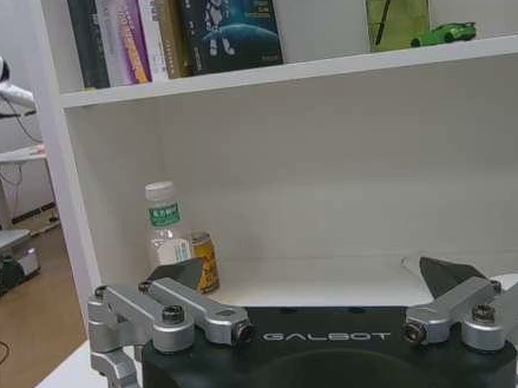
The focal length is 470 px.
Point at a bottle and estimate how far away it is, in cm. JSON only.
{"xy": [170, 238], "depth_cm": 64.9}
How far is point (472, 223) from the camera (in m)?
0.767
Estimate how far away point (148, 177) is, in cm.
80.9
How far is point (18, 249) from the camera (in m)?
2.880
